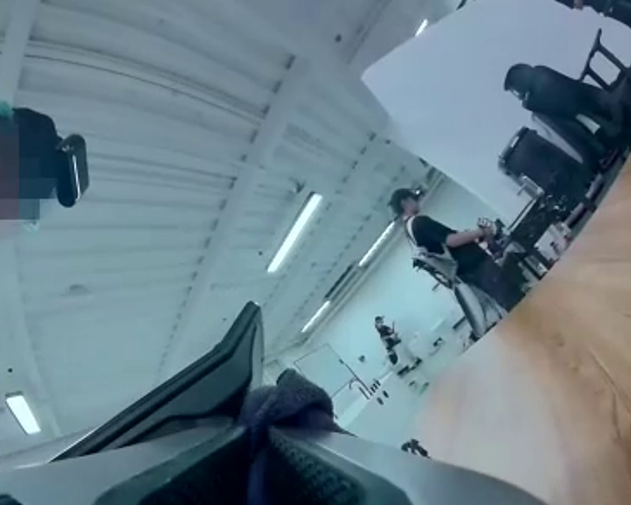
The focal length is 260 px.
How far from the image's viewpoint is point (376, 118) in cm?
298.9

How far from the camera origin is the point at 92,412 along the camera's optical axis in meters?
2.79

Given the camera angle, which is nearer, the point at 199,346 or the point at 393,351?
the point at 199,346

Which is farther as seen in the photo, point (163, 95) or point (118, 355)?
point (118, 355)

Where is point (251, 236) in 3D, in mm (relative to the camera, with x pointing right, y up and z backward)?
(-794, 220, -3229)

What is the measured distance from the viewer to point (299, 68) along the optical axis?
6.729 feet

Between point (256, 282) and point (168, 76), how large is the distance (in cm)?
312.8

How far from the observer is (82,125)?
1194 mm

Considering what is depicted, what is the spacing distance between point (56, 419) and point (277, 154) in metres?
4.90

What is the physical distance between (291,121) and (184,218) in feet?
4.64

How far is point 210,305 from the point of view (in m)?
3.49

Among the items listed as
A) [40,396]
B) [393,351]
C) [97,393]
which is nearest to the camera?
[40,396]

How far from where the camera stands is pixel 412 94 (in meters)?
3.30

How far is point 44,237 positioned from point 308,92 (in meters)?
2.61

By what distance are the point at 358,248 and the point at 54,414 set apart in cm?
613.4

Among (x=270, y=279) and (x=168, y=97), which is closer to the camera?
(x=168, y=97)

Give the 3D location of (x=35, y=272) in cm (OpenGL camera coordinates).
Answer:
(-218.3, -5.7, -134.5)

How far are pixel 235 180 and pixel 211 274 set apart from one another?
1068 millimetres

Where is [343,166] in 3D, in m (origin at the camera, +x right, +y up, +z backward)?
(0.398, 1.188, -3.678)

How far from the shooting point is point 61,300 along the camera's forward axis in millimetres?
1647

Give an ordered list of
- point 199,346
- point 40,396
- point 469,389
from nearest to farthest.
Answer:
point 469,389, point 40,396, point 199,346

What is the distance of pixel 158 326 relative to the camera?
2924 mm

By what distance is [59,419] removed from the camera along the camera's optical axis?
88.52 inches
